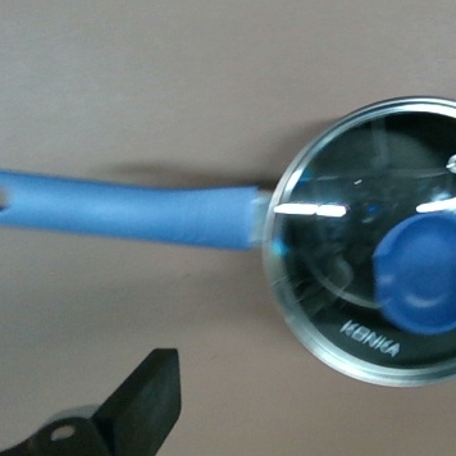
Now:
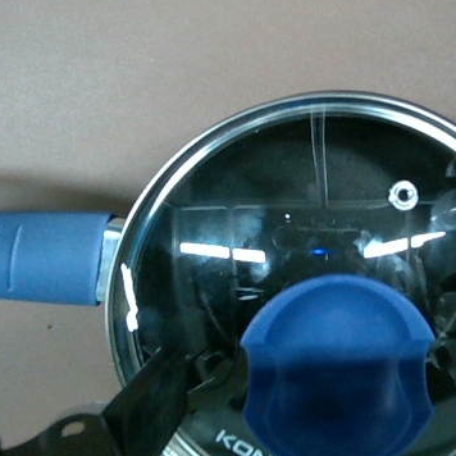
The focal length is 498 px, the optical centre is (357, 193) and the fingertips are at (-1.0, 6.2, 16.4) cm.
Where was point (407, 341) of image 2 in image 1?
out of view
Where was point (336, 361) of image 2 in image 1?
[431, 263]
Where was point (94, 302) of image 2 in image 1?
[248, 247]
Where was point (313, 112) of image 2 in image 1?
[394, 112]
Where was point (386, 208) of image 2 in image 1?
[445, 174]
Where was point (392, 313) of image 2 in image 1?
out of view
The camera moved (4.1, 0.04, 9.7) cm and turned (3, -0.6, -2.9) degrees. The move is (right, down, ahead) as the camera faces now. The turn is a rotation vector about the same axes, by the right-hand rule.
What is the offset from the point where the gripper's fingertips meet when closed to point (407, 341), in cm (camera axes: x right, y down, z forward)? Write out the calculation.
Same point in image 1: out of view, so can't triangulate
Depth by eye: about 14.6 cm
Right of the camera = (x - centre x) * depth / focal length = (407 - 357) * 14.6 / 498 = 1.5 cm
Down from the camera = (y - centre y) * depth / focal length = (341 - 193) * 14.6 / 498 = 4.3 cm
From the fingertips = (right, down, depth) - fingertips = (1.5, 4.3, 14.6) - (-1.0, 6.2, 16.4) = (2.5, -1.9, -1.8) cm
Between the fingers? no
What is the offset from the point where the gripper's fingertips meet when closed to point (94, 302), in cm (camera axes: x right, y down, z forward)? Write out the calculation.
Same point in image 1: (248, 247)
Lens distortion: small
Without the rotation = (248, 247) rotated by (-3, 0.6, 2.9) degrees = (249, 268)
Shift in x = 249 - 94 = 155 px
Pixels from centre = 249 - 357 = -108 px
Depth = (focal length * move right - pixels from centre * move ahead) / shift = (498 * 4.1 - (-108) * 9.7) / 155 = (2041.8 - (-1047.6)) / 155 = 3089.4 / 155 = 19.9 cm
Right of the camera = (x - centre x) * depth / focal length = (94 - 357) * 19.9 / 498 = -10.5 cm
Down from the camera = (y - centre y) * depth / focal length = (302 - 193) * 19.9 / 498 = 4.4 cm
From the fingertips = (right, down, depth) - fingertips = (-10.5, 4.4, 19.9) - (-1.0, 6.2, 16.4) = (-9.5, -1.8, 3.5) cm
Between the fingers? no
